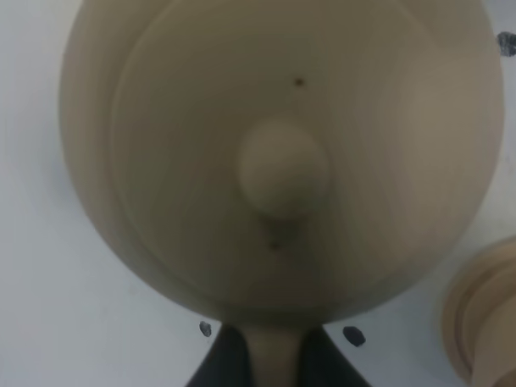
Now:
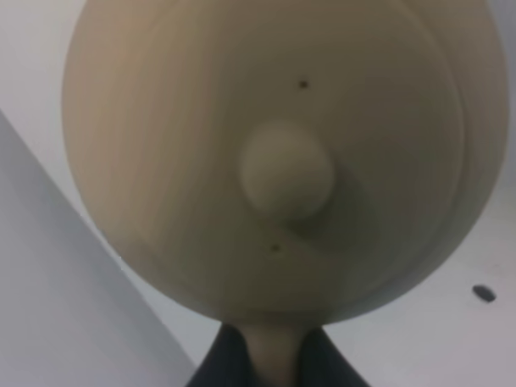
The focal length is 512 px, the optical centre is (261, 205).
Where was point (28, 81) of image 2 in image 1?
out of view
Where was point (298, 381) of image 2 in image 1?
on the gripper
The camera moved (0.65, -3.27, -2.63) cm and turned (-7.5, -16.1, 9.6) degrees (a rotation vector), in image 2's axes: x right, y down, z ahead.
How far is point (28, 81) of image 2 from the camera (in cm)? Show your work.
Match in image 1: out of view, so can't triangulate
Depth by eye ≈ 38.5 cm
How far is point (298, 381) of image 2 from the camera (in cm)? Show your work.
Match in image 1: it moves with the camera, so can't triangulate
Depth by eye ≈ 10.6 cm
